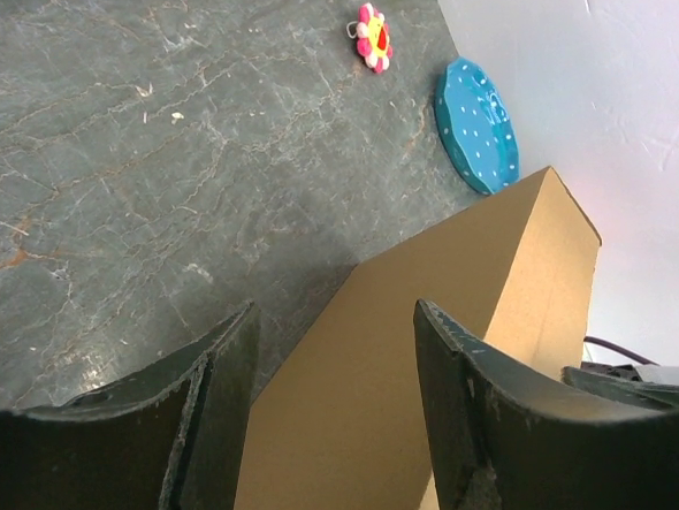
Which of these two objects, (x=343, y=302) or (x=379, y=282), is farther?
(x=343, y=302)

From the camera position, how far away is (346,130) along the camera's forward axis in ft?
1.408

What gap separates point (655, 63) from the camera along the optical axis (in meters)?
0.563

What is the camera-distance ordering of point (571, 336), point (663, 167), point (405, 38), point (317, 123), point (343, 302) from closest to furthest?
point (571, 336)
point (343, 302)
point (317, 123)
point (405, 38)
point (663, 167)

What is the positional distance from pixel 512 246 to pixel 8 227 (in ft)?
0.803

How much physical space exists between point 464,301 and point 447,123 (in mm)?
389

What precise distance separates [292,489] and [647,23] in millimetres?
668

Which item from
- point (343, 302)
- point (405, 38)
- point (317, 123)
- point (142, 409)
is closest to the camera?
point (142, 409)

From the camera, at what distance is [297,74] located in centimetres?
39.6

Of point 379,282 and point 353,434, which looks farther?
point 379,282

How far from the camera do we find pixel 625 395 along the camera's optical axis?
0.552ft

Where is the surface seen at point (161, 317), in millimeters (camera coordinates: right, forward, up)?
(-104, 265, -37)

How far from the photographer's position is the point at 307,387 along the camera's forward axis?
0.250 meters

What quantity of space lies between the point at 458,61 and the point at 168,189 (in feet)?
1.504

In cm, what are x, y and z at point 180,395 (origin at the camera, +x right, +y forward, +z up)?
(-2.7, 7.8, -2.4)

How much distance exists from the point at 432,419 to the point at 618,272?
0.698 m

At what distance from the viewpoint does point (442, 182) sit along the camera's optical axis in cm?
53.8

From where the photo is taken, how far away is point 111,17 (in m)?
0.282

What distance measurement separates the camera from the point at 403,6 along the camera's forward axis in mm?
567

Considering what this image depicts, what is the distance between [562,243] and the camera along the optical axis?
0.239 metres

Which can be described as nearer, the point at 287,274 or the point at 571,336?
the point at 571,336

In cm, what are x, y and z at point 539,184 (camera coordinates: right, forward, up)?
(11.2, 25.1, 3.9)

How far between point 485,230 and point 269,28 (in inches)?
10.45
